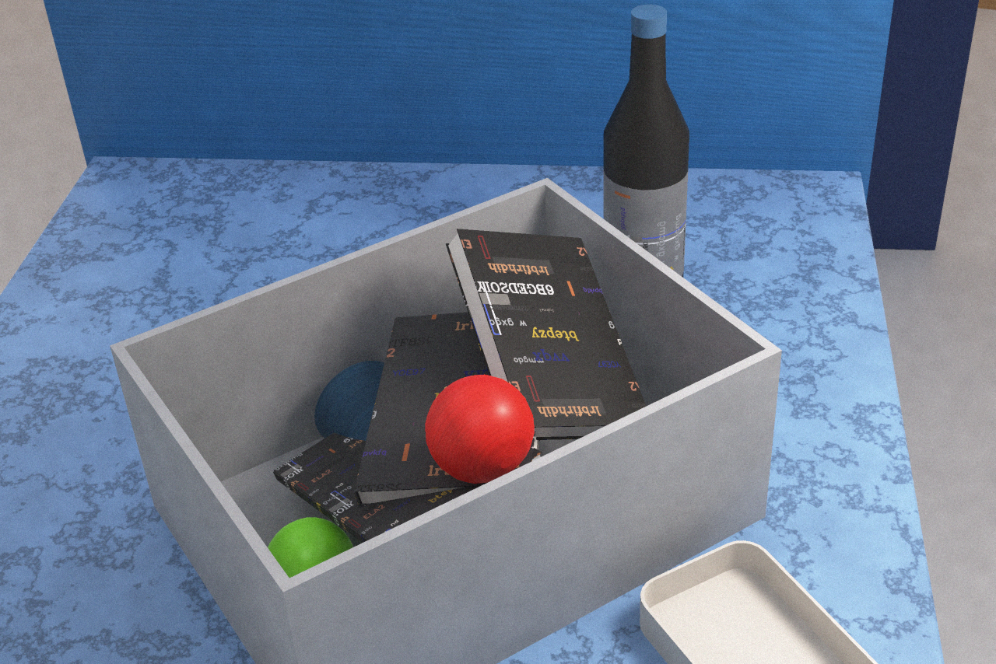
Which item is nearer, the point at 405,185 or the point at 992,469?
the point at 405,185

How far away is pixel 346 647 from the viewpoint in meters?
0.901

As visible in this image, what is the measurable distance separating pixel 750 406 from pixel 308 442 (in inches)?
15.56

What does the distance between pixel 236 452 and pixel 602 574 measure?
1.099 ft

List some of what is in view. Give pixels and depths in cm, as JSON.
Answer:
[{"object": "bottle", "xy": [648, 149], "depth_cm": 119.9}]

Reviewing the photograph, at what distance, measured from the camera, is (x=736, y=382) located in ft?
3.255

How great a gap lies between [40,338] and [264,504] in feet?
1.140

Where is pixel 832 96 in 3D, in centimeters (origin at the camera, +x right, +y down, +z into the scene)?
(35.3, -24.8, 146.2)

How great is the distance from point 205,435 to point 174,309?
0.900 feet

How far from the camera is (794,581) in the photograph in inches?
39.83

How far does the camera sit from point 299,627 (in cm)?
86.5

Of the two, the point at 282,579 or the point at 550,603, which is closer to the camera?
the point at 282,579

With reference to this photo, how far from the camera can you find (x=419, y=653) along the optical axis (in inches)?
37.26

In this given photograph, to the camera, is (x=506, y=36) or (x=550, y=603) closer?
(x=550, y=603)

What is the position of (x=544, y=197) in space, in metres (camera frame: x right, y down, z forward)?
(0.040, -0.117, 1.206)

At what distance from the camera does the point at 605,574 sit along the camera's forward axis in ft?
3.356

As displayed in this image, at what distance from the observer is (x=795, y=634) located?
39.67 inches

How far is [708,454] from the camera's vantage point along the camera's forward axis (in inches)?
40.09
